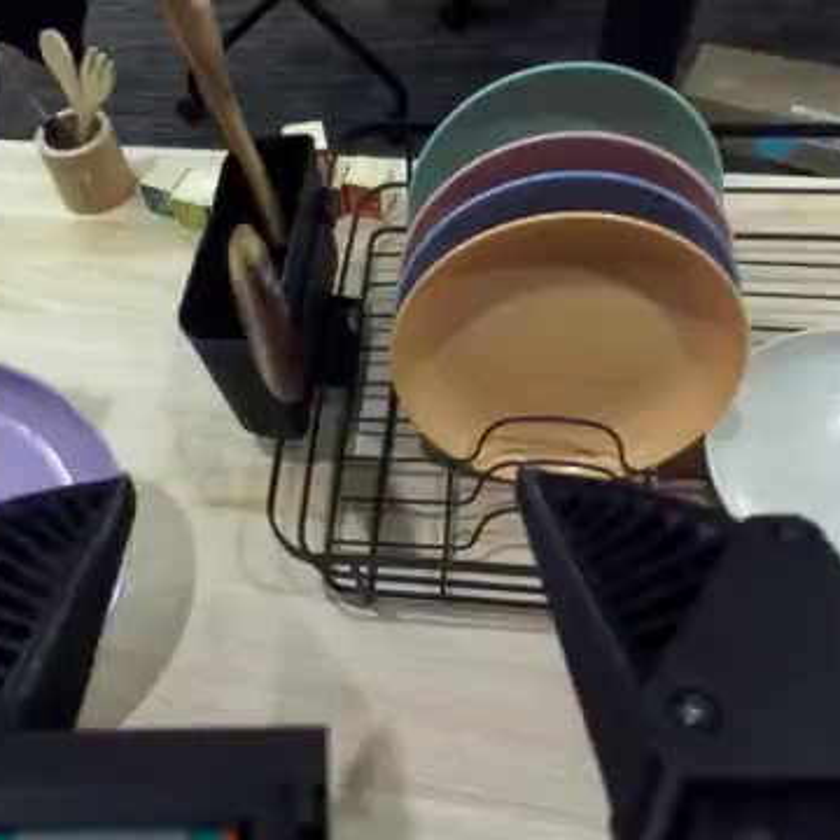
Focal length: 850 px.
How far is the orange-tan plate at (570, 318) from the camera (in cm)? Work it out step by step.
Real span: about 17.5 cm
Opposite edges: (390, 347), (747, 339)
Apparent span = sqrt((747 - 390)^2 + (347 - 339)^2) = 357 px
Depth = focal length * real span / apparent span = 850 * 17.5 / 357 = 41.7 cm
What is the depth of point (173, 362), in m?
0.587
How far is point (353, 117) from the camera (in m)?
2.129
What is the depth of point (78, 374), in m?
0.591
